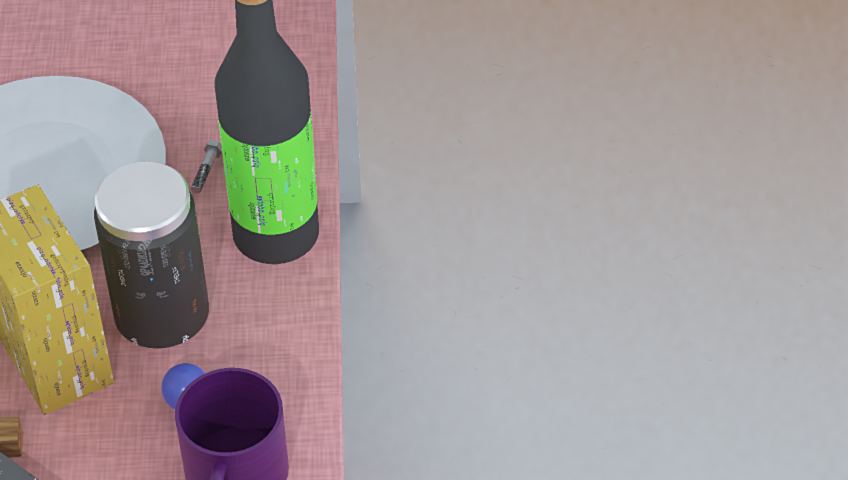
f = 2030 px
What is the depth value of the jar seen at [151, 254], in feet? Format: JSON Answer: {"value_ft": 5.2}
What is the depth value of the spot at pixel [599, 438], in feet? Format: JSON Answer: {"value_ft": 8.3}
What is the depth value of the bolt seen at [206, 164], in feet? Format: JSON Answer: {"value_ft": 6.0}
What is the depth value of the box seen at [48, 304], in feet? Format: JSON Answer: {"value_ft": 5.1}
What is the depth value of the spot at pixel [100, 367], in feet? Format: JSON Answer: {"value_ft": 5.4}
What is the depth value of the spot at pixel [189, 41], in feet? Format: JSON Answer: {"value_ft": 6.3}
